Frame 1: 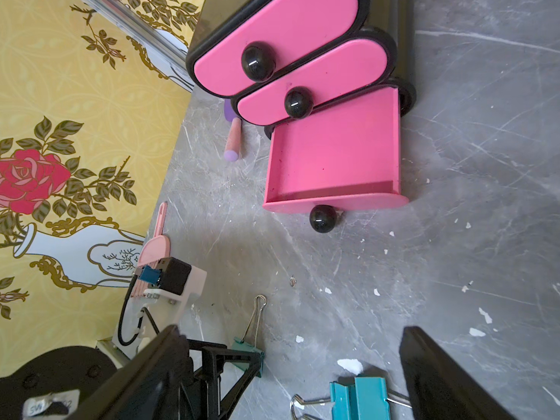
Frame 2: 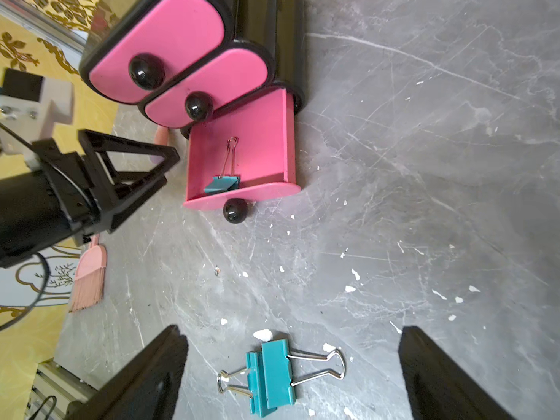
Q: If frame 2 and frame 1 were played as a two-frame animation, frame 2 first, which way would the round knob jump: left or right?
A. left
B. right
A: B
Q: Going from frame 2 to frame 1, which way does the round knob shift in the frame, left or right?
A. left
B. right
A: B
